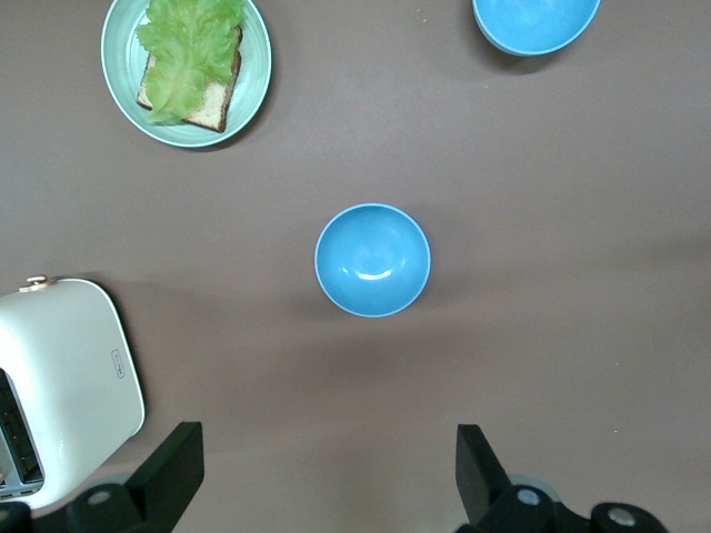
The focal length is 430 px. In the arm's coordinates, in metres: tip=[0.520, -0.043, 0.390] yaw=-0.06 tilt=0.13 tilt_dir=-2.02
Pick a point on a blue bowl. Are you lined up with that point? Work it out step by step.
Blue bowl: at (371, 258)
Spot straight below the gripper: (365, 257)
Gap right in the image ≈ 0.007 m
Gap up in the image ≈ -0.001 m
Image right, in the arm's axes = (cos(yaw), sin(yaw)) = (cos(-0.06), sin(-0.06)) = (0.998, -0.060)
Image up, in the arm's axes = (-sin(yaw), cos(yaw)) = (0.060, 0.998)
Move = gap right × image right + gap up × image up = 0.007 × (0.998, -0.060) + (-0.001) × (0.060, 0.998) = (0.007, -0.001) m
Target = tip + move = (0.520, -0.043) + (0.007, -0.001) = (0.527, -0.044) m
Distance to move = √(0.007² + (-0.001)²) = 0.007 m
Lined up (within 0.02 m)? 0.007 < 0.02, so yes
